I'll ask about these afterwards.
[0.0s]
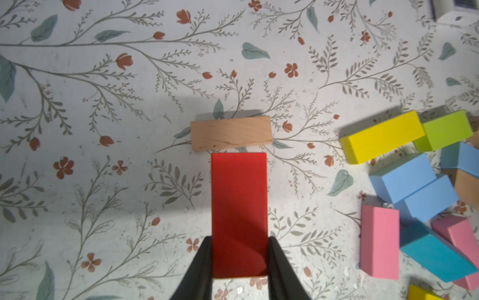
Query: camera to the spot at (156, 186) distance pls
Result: It's roughly 153 mm from the lens.
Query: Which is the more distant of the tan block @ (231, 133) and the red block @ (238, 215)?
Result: The tan block.
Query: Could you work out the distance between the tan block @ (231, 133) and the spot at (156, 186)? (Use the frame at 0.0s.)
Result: Close to 82 mm.
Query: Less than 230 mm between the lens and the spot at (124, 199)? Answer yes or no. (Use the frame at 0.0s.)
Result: Yes
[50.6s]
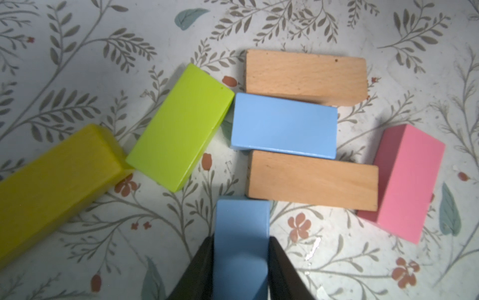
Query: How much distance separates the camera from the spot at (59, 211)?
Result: Looks like 80 mm.
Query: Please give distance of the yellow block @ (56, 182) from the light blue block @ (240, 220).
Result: About 92 mm apart.
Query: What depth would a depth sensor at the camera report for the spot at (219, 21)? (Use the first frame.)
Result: It's roughly 182 mm from the lens.
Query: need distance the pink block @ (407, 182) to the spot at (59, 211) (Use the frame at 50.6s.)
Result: My estimate is 187 mm.
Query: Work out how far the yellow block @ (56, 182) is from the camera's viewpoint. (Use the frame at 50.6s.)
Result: 82 mm from the camera.
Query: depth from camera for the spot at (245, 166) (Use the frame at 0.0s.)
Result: Somewhere near 86 mm.
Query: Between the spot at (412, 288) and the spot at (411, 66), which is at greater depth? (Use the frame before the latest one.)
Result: The spot at (411, 66), by depth.
